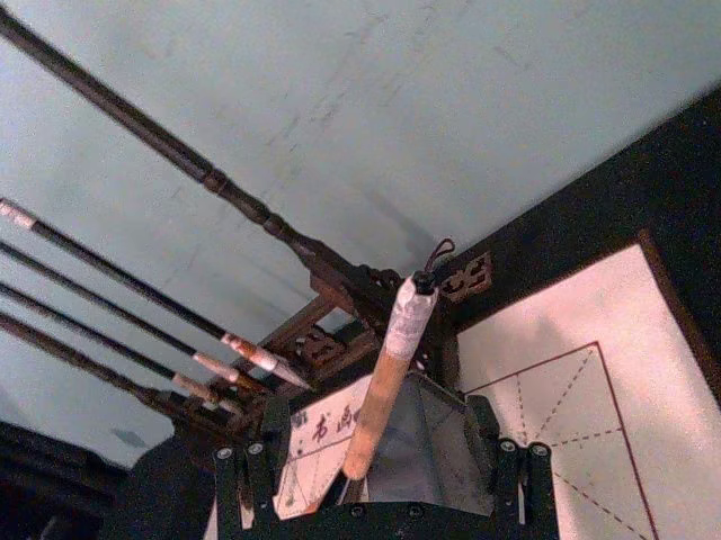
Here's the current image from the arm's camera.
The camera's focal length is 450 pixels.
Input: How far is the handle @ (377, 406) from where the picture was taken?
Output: 7.7 inches
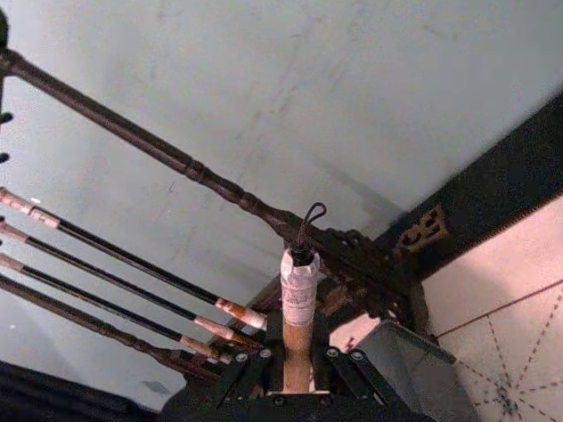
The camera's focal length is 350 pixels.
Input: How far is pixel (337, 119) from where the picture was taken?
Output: 12.4 inches
